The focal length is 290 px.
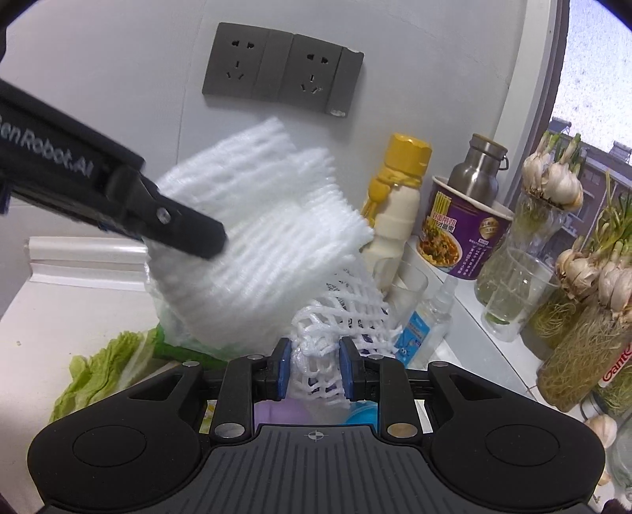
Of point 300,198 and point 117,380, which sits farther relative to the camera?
point 117,380

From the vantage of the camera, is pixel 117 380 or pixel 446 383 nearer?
pixel 446 383

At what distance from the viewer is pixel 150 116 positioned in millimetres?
261

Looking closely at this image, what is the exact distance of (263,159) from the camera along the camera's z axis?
135mm

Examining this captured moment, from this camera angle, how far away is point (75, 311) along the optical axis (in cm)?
28.2

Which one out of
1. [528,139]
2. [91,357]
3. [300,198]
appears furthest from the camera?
[528,139]

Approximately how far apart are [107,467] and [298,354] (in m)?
0.096

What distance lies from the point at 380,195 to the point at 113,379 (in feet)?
1.092

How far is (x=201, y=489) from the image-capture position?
0.129 feet

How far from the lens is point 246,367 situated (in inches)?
3.44

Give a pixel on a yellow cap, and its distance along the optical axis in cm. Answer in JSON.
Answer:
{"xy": [408, 155], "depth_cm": 29.1}

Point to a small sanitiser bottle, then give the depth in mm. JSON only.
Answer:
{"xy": [426, 324], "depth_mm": 298}

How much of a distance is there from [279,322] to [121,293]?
31.6 centimetres

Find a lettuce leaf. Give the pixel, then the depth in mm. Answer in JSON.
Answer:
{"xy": [102, 367], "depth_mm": 231}

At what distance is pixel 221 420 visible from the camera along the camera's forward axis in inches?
2.38

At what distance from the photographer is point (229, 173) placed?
0.127m

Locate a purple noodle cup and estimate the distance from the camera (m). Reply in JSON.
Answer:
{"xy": [461, 233], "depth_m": 0.327}

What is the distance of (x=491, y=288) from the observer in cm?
31.0

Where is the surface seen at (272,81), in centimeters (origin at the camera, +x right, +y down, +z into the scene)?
(-4.9, -21.1, 27.0)

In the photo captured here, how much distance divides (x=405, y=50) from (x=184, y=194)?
337 millimetres

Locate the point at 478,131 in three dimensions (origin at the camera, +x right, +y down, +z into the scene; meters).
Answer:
(0.245, -0.220, 0.363)
